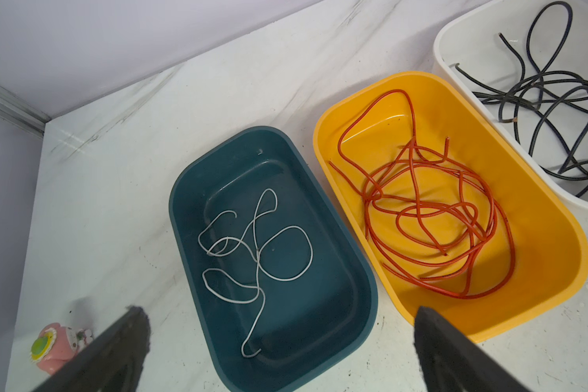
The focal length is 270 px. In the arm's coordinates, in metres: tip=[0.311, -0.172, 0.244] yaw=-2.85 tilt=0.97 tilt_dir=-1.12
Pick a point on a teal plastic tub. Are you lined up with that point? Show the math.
Teal plastic tub: pixel (315, 322)
Spot straight below the gripper: (328, 322)
Offset right in the picture: about -0.015 m
Offset up in the picture: about -0.001 m
Picture right, in the arm's axes = (cos(yaw), sin(yaw)) = (cos(-2.85), sin(-2.85)) = (-0.958, -0.287)
Picture up, in the arm's axes = (-sin(yaw), cos(yaw)) = (0.287, -0.958)
Move = offset right * picture right + offset up * picture up = -0.015 * (-0.958, -0.287) + (-0.001) * (0.287, -0.958) = (0.014, 0.005) m
Goal = tip + move = (0.311, -0.172) + (0.014, 0.005) = (0.325, -0.167) m
Length of the move = sqrt(0.014^2 + 0.005^2) = 0.015 m
Lined up (within 0.02 m)? 0.015 < 0.02, so yes
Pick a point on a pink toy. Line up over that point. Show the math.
Pink toy: pixel (59, 342)
Spot straight below the gripper: (328, 322)
Offset right in the picture: about -0.301 m
Offset up in the picture: about -0.015 m
Picture right, in the arm's axes = (cos(yaw), sin(yaw)) = (cos(-2.85), sin(-2.85)) = (-0.958, -0.287)
Picture up, in the arm's axes = (-sin(yaw), cos(yaw)) = (0.287, -0.958)
Move = offset right * picture right + offset up * picture up = -0.301 * (-0.958, -0.287) + (-0.015) * (0.287, -0.958) = (0.284, 0.101) m
Goal = tip + move = (0.311, -0.172) + (0.284, 0.101) = (0.595, -0.071) m
Length of the move = sqrt(0.284^2 + 0.101^2) = 0.301 m
Lined up before the move (within 0.02 m)? 0.301 >= 0.02, so no
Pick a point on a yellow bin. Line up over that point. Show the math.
Yellow bin: pixel (551, 270)
Spot straight below the gripper: (328, 322)
Offset right in the picture: about 0.196 m
Offset up in the picture: about 0.034 m
Picture right, in the arm's axes = (cos(yaw), sin(yaw)) = (cos(-2.85), sin(-2.85)) = (-0.958, -0.287)
Picture up, in the arm's axes = (-sin(yaw), cos(yaw)) = (0.287, -0.958)
Move = offset right * picture right + offset up * picture up = 0.196 * (-0.958, -0.287) + 0.034 * (0.287, -0.958) = (-0.178, -0.089) m
Goal = tip + move = (0.311, -0.172) + (-0.178, -0.089) = (0.133, -0.261) m
Length of the move = sqrt((-0.178)^2 + (-0.089)^2) = 0.199 m
Lined up before the move (within 0.02 m)? 0.199 >= 0.02, so no
